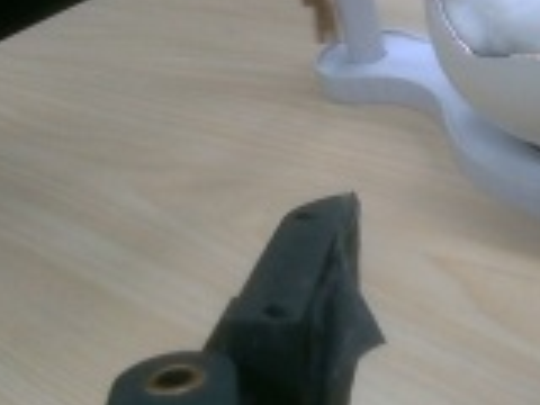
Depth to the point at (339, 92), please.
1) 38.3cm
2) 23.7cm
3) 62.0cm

1

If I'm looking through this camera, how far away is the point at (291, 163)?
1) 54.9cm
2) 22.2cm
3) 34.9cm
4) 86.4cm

3

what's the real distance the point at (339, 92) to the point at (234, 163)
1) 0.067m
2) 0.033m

1

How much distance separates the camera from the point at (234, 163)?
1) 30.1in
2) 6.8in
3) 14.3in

3

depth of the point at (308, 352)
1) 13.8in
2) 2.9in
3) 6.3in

2

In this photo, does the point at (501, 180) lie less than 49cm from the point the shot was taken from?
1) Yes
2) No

1

